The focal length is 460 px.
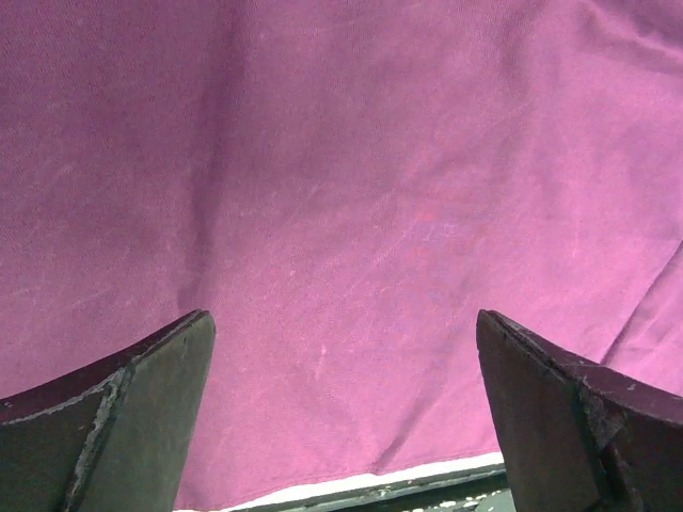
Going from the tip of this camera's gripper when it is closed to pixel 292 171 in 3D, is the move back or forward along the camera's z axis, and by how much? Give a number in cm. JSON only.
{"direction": "forward", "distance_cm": 2.4}

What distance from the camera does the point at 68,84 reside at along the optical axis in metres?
0.133

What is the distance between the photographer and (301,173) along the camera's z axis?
0.176m

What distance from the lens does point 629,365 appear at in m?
0.368

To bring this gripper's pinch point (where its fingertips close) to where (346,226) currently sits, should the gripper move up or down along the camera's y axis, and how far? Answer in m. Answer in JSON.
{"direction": "up", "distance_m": 0.032}

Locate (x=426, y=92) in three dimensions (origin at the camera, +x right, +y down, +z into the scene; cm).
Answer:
(3.3, -6.3, 17.8)

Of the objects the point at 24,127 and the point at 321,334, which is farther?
the point at 321,334

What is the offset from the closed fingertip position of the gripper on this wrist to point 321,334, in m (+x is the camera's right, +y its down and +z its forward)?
(-0.010, 0.018, 0.074)

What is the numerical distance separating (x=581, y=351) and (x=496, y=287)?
12.2cm

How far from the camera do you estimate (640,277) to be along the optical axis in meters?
0.307

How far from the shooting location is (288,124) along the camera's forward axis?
16.4cm

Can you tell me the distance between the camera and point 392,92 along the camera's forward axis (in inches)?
6.79

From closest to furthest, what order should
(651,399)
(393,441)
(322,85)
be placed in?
(651,399)
(322,85)
(393,441)

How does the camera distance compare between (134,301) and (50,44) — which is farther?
(134,301)

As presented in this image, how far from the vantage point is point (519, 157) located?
213mm

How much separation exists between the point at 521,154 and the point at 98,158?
17.4 centimetres

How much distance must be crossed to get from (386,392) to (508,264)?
99 mm

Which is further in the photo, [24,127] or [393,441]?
[393,441]

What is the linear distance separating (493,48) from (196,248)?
0.454 ft

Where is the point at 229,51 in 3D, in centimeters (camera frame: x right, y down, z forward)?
(-3.5, -6.4, 14.5)

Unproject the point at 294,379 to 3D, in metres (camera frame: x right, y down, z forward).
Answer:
(-0.024, 0.062, 0.231)

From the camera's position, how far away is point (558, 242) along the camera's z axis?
10.07 inches

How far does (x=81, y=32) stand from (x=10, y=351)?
0.116 meters

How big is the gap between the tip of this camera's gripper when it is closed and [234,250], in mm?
57

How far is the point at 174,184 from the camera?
0.159 m

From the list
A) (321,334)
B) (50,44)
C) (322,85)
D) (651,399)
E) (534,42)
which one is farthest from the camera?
(321,334)

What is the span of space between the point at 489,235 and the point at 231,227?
12.9 cm
